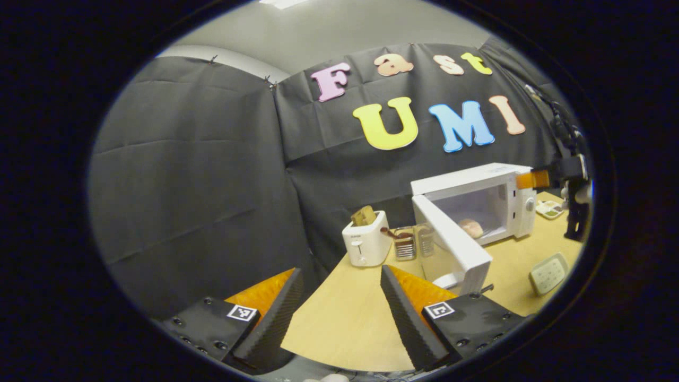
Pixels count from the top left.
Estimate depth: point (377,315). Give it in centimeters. Depth: 31.3 cm.
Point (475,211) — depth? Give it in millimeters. 379 mm from the camera.
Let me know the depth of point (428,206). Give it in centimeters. Its depth is about 33.4 cm.
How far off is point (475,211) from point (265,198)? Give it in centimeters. Straight line: 90.4 cm.
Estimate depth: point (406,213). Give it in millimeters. About 855 mm.
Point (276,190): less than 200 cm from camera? Yep
